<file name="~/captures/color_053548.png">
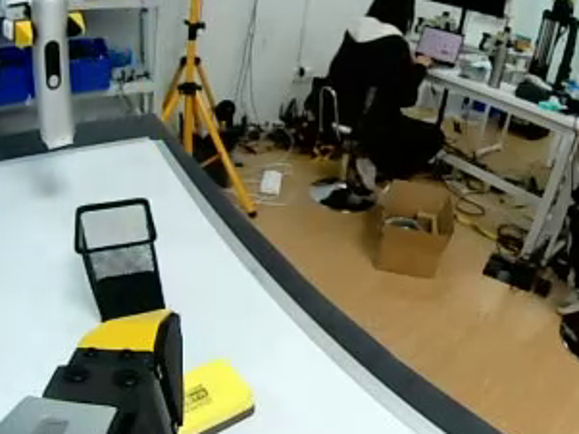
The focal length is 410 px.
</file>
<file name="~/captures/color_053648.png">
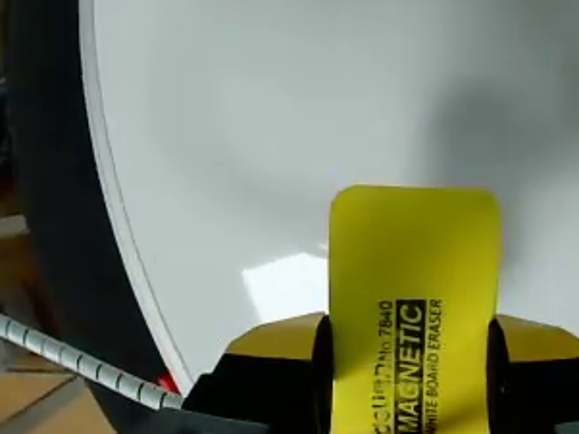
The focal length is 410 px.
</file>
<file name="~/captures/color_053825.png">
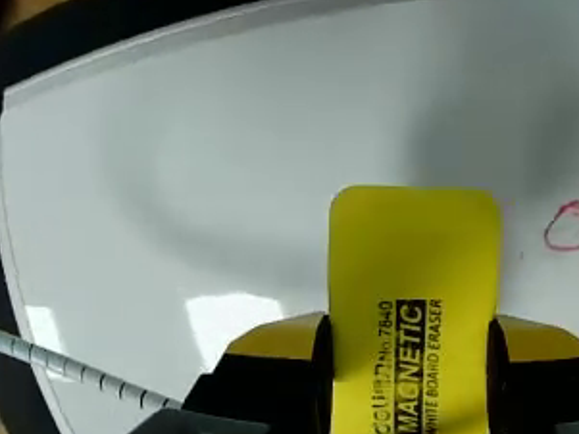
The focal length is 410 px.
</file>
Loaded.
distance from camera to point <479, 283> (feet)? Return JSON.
{"estimate_ft": 0.3}

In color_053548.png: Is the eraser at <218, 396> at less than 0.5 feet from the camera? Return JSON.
{"estimate": false}

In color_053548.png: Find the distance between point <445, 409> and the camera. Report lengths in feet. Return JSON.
{"estimate_ft": 1.0}

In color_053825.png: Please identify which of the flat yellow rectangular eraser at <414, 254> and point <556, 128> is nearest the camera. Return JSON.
{"estimate": "flat yellow rectangular eraser at <414, 254>"}

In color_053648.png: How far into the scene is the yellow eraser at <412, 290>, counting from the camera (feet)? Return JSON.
{"estimate_ft": 0.3}

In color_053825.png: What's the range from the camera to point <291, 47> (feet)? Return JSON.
{"estimate_ft": 0.7}

